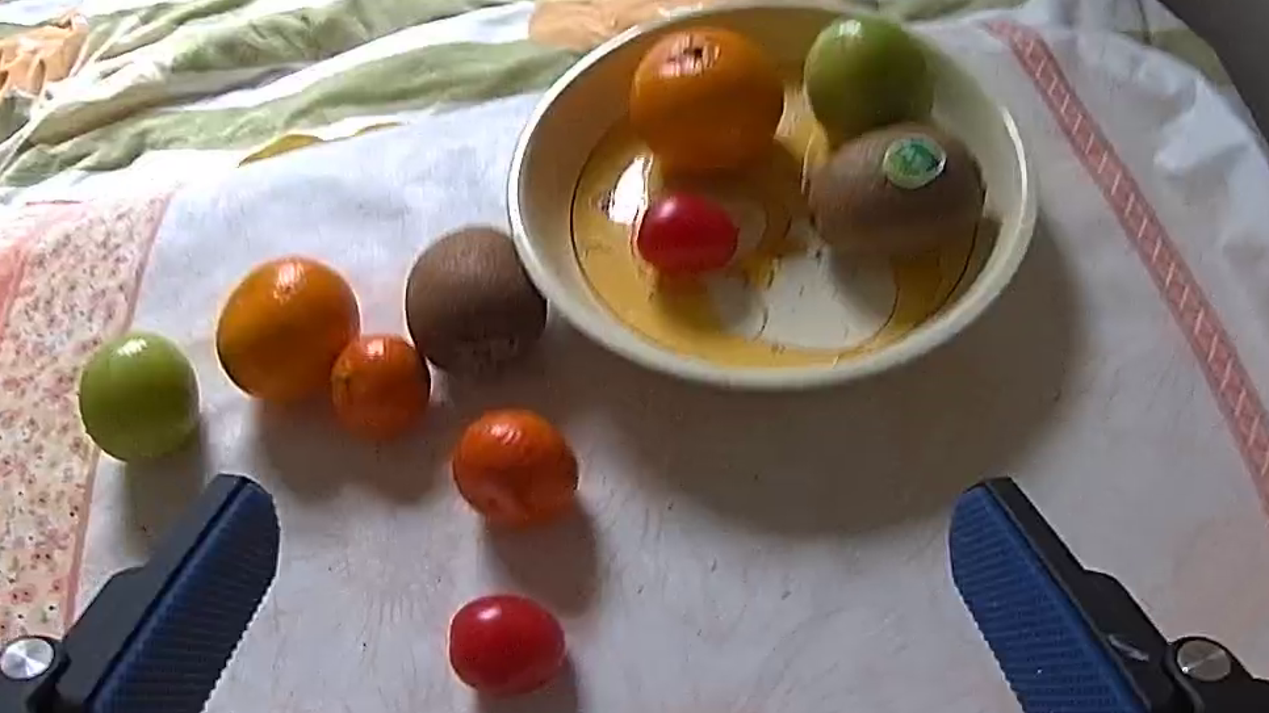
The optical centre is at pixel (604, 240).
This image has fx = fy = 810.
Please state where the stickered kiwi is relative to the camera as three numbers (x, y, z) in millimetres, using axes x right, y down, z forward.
(97, -23, 262)
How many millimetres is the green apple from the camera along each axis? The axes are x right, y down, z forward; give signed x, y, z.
(99, -70, 290)
